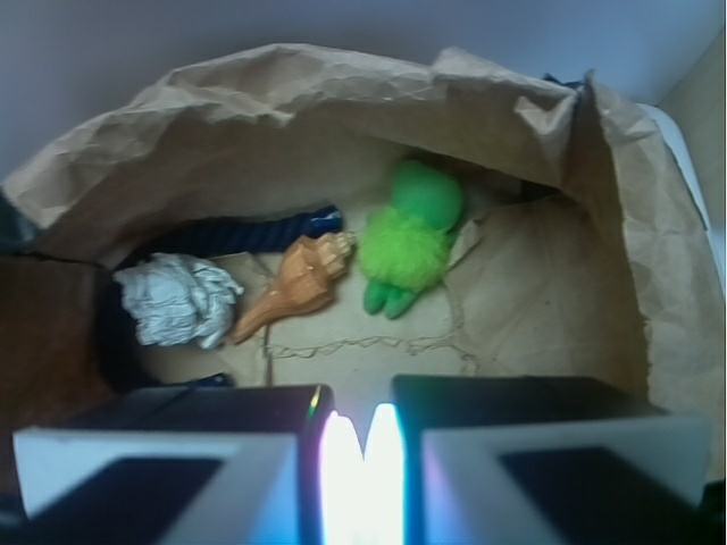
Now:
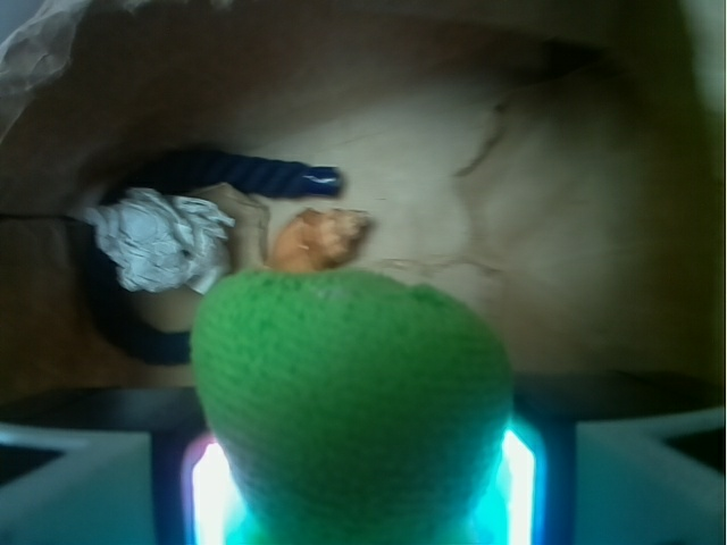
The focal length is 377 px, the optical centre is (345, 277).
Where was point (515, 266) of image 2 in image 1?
[487, 353]
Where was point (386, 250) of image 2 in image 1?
[378, 328]
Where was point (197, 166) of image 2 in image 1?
[222, 237]
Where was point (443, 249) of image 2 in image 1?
[426, 332]
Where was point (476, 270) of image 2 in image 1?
[454, 354]
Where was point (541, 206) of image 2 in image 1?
[512, 303]
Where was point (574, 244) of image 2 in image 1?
[539, 339]
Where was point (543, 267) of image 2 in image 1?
[512, 356]
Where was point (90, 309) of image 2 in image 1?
[99, 350]
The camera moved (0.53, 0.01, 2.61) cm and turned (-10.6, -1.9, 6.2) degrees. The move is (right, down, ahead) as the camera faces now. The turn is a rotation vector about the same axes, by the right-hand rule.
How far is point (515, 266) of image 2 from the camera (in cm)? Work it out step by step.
Match in image 1: (487, 353)
Lens distortion: small
Without the rotation = (487, 353) rotated by (10.6, 1.9, -6.2) degrees = (503, 267)
Parallax in x = 503 - 515 = -12 px
Pixels from centre = 503 - 345 = 158 px
Depth = (focal length × move right - pixels from centre × move ahead) / parallax = (377 × 0.53 - 158 × 2.61) / (-12) = (199.81 - 412.38) / (-12) = -212.57 / (-12) = 17.7 cm
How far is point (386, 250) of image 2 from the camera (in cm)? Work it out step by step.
Match in image 1: (378, 328)
Lens distortion: small
Without the rotation = (378, 328) rotated by (10.6, 1.9, -6.2) degrees = (392, 254)
Parallax in x = 392 - 386 = 6 px, too small to triangulate
Depth ≈ 18.2 cm
